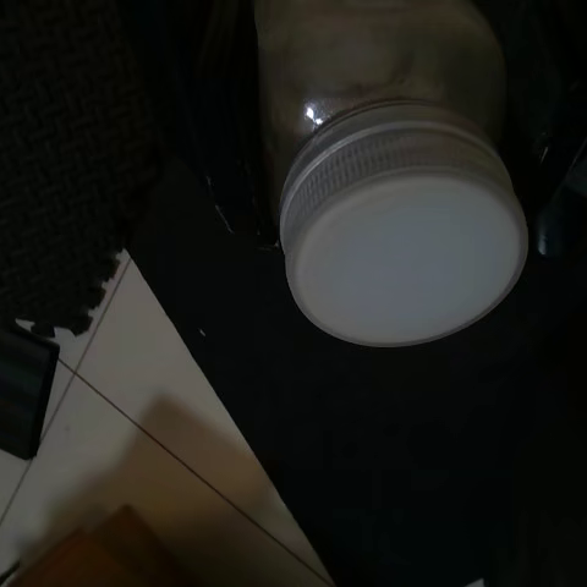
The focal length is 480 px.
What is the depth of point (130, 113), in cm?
62.2
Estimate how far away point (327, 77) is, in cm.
6.8
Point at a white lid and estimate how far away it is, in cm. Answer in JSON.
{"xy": [404, 235], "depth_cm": 6.4}
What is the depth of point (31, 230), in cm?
63.3
